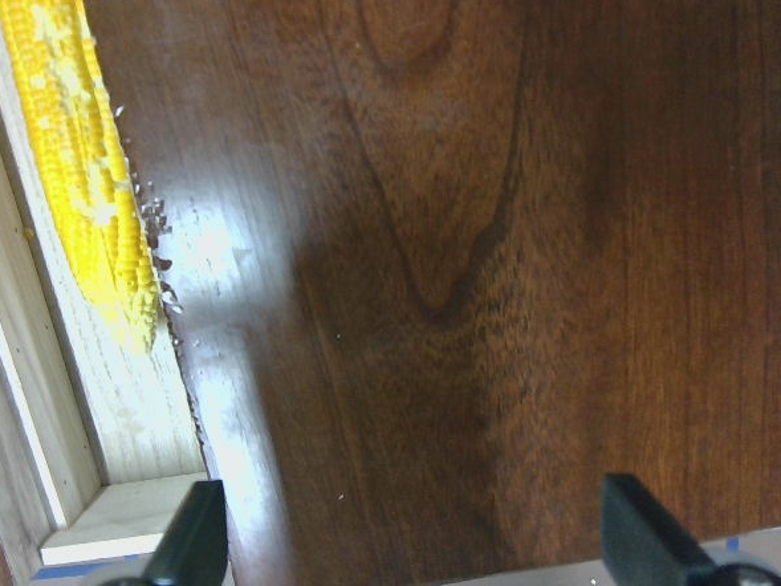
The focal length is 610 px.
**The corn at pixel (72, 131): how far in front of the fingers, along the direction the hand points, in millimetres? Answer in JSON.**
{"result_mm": 100}

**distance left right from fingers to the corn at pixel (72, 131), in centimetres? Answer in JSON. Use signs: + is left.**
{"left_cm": 13.0}

